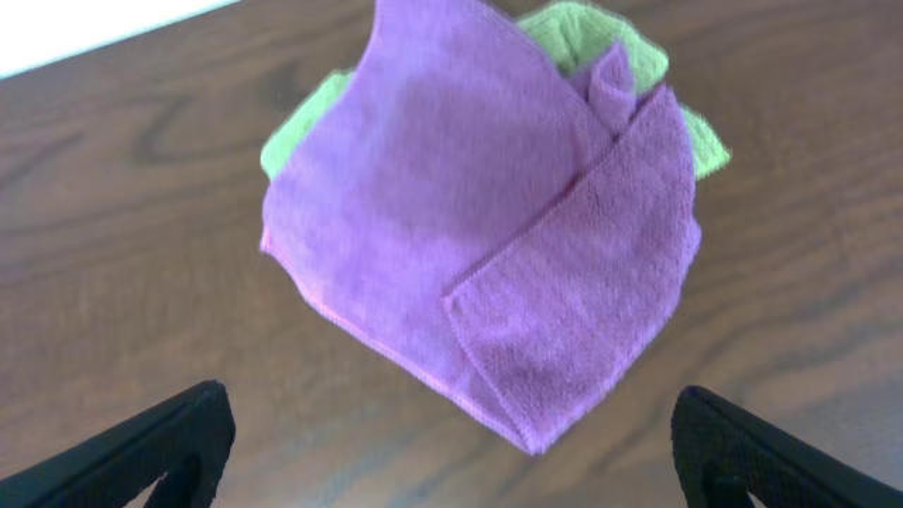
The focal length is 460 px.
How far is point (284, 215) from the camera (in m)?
0.250
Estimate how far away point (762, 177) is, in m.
0.250
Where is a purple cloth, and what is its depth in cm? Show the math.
Location: (480, 242)
Edge pixels: (351, 72), (667, 318)
Apparent size = √((667 − 351)² + (318 − 72)²) = 400 px
Physical size ≈ 21.2 cm
Distance = focal length × physical size / apparent size = 460 × 21.2 / 400 = 24.4 cm
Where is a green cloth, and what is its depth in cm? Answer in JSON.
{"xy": [579, 34], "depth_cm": 24.7}
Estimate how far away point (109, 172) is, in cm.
28.8
